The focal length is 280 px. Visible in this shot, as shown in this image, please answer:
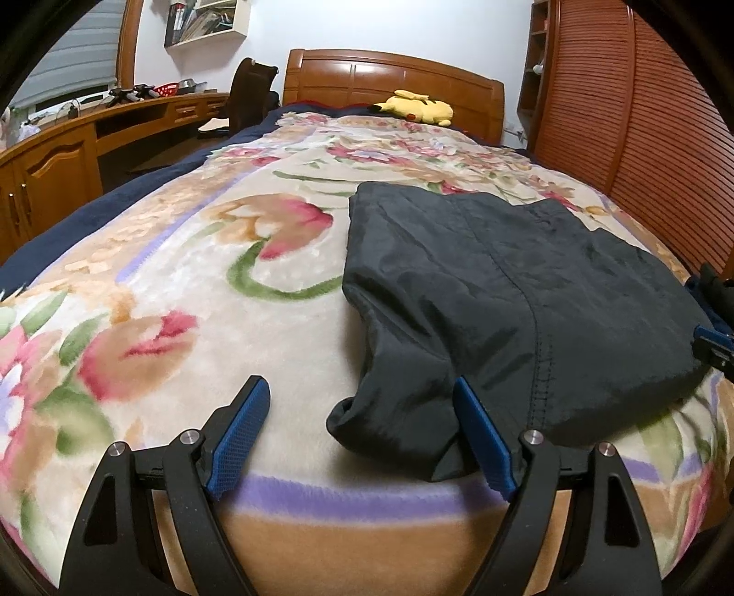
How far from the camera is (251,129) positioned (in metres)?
0.825

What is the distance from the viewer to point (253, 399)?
0.092m

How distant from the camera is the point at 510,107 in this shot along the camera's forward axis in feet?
4.121

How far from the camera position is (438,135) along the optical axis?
110.9cm

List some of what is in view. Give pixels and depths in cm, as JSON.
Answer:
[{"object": "bed", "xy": [192, 284], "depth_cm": 16.5}]

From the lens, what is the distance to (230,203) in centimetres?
27.9

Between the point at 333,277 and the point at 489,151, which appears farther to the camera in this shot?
the point at 489,151

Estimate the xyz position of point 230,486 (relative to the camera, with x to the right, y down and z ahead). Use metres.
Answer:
(-0.039, 0.053, 0.066)

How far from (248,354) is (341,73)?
170.4 cm

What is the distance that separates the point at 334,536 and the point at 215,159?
0.637 metres

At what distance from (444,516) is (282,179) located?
397 millimetres

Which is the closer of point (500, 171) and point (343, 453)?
point (343, 453)

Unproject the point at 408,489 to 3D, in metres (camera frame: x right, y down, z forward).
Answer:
(0.017, 0.064, 0.086)

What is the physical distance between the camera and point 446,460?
9.1cm

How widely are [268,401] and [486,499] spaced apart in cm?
9.5

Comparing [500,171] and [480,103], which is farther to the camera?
[480,103]

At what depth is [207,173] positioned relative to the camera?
1.239 feet

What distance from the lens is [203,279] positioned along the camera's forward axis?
171 mm
